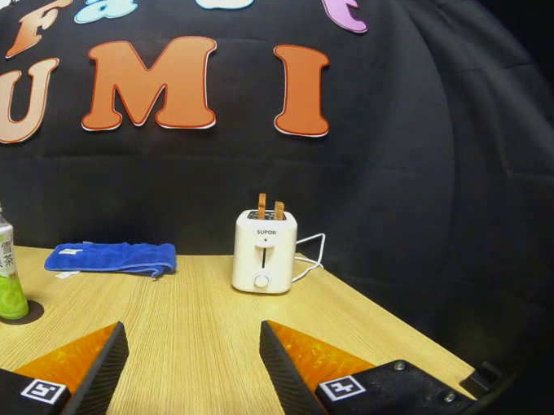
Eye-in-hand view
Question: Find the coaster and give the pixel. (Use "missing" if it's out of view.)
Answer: column 32, row 315

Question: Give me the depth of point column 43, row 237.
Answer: 21.5 in

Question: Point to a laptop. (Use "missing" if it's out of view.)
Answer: missing

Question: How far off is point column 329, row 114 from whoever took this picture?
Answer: 28.6 in

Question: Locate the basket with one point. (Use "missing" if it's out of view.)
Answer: missing

